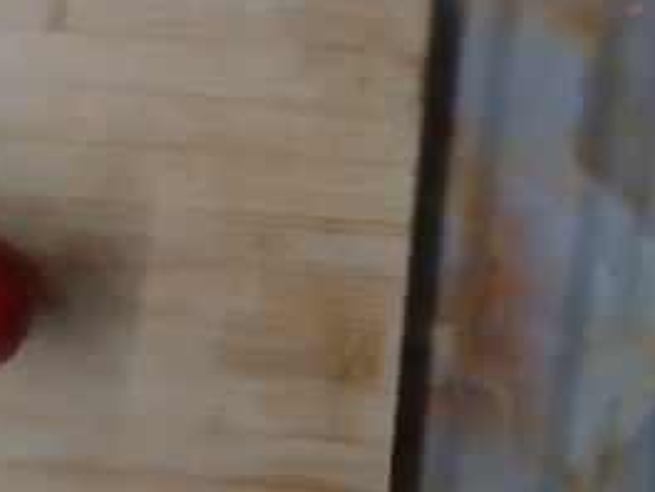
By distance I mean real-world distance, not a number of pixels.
The distance of the spot at pixel 38,401 from the spot at pixel 383,316 is about 12.9cm.
Measured in 3D, the distance from the spot at pixel 98,254 to the spot at pixel 360,463 is 12.3cm.
Measured in 3D, the distance from the spot at pixel 643,431 to the spot at pixel 313,329 is 13.4cm.
The spot at pixel 98,254 sits 39.7cm from the camera.
From the viewpoint of this photo, the spot at pixel 38,401 is 40.2cm away.
From the lens, the spot at pixel 556,192 is about 42.5cm away.
Along the camera's viewing axis, the spot at pixel 360,463 is 41.6cm out.
